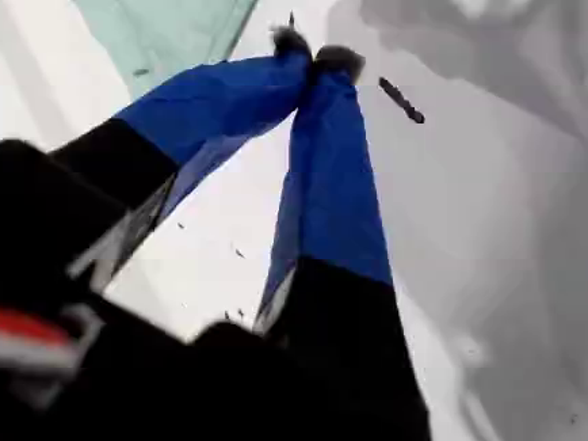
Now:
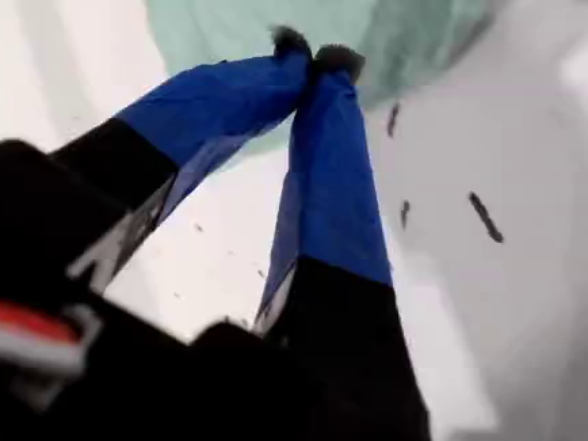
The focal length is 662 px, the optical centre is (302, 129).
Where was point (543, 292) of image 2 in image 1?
[471, 150]
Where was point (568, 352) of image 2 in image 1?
[517, 212]
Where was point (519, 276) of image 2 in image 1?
[442, 142]
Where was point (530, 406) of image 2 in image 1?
[502, 297]
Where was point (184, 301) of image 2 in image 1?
[183, 309]
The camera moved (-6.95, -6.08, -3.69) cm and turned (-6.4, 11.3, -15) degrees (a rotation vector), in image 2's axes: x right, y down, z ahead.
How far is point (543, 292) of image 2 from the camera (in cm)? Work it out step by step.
Same point in image 1: (471, 150)
Lens distortion: small
Without the rotation = (471, 150) rotated by (6.4, -11.3, 15) degrees = (337, 102)
Shift in x = 337 − 543 = -206 px
Pixels from centre = 337 − 302 = 35 px
Depth = (focal length × move right − pixels from centre × move ahead) ÷ shift = (662 × (-6.95) − 35 × (-3.69)) ÷ (-206) = (-4600.9 − (-129.15)) ÷ (-206) = -4471.75 ÷ (-206) = 21.7 cm
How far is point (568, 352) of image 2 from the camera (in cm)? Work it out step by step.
Same point in image 1: (517, 212)
Lens distortion: small
Without the rotation = (517, 212) rotated by (6.4, -11.3, 15) degrees = (362, 170)
Shift in x = 362 − 568 = -206 px
Pixels from centre = 362 − 302 = 60 px
Depth = (focal length × move right − pixels from centre × move ahead) ÷ shift = (662 × (-6.95) − 60 × (-3.69)) ÷ (-206) = (-4600.9 − (-221.4)) ÷ (-206) = -4379.5 ÷ (-206) = 21.3 cm
